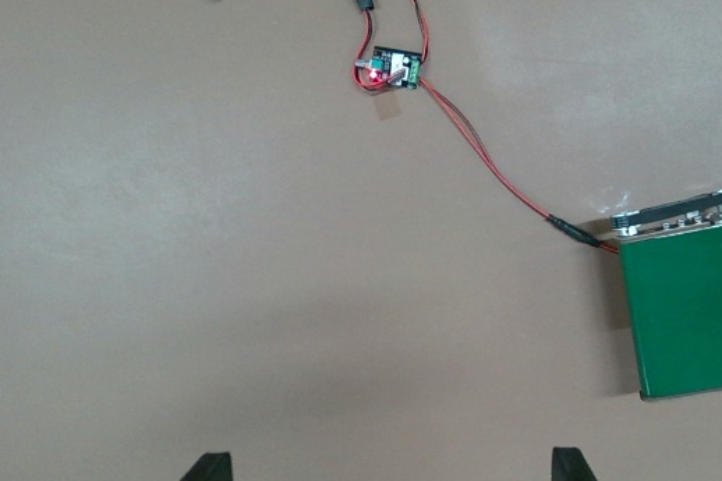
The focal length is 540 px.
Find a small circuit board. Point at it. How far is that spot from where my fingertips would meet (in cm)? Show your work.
Where the fingertips would meet: pixel (395, 462), depth ≈ 16.4 cm
Small circuit board: pixel (392, 64), depth ≈ 53.5 cm
Ahead = object depth - fingertip depth = 53.5 - 16.4 = 37.1 cm
Right of the fingertips ≈ -2.7 cm
Down from the fingertips ≈ -25.5 cm
Total distance = √(ahead² + right² + down²) = √(37.1² + (-2.7)² + (-25.5)²) = 45.1 cm
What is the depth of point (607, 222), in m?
0.549
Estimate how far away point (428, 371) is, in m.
0.587
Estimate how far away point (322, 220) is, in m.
0.573
